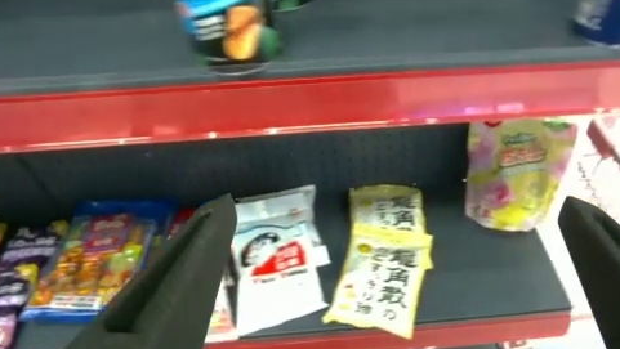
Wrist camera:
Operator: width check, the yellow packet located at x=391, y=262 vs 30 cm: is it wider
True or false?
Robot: False
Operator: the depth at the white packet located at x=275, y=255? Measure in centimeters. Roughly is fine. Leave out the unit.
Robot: 68
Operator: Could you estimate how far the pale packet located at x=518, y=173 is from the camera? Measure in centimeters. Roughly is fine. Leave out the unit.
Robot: 71
